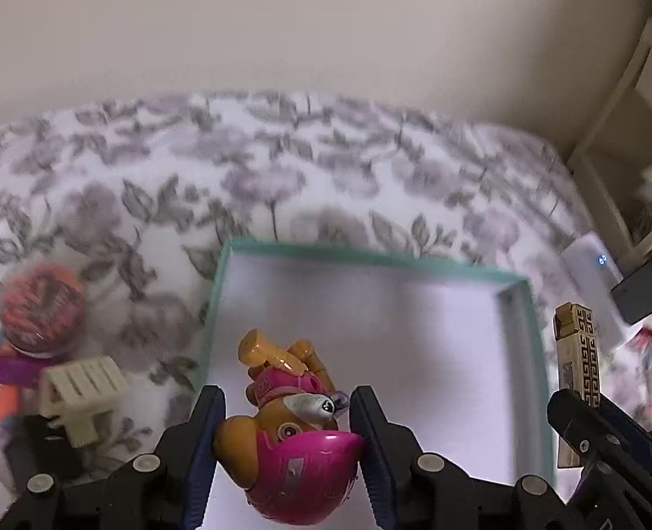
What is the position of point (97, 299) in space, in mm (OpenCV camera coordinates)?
(-165, 22, 223)

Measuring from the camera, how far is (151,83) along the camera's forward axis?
0.360 meters

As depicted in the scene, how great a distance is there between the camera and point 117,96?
0.358m

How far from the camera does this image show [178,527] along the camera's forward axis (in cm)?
5.4

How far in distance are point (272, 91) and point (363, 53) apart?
0.117 m

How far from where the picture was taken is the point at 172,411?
0.633ft

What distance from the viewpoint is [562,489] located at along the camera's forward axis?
0.196 m

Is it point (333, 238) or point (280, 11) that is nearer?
point (333, 238)

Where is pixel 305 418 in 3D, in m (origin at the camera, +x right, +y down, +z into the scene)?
(-0.005, 0.042, 0.093)

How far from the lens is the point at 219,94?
37.0 cm

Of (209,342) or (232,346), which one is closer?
(209,342)

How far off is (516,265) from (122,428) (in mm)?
339

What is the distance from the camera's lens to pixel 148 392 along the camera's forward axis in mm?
196

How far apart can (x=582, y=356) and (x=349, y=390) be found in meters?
0.140

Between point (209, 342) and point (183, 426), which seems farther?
point (209, 342)

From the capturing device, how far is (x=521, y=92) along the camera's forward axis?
40.7 centimetres

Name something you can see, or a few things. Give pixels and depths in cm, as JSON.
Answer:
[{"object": "cream toy bench", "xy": [83, 391], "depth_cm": 15.1}, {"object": "lighter", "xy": [575, 364], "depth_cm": 13.5}, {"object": "shallow teal-rimmed box", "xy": [373, 258], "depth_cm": 24.6}, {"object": "floral bedspread", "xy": [80, 194], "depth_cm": 27.0}]

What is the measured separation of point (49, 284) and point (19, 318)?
0.033 meters
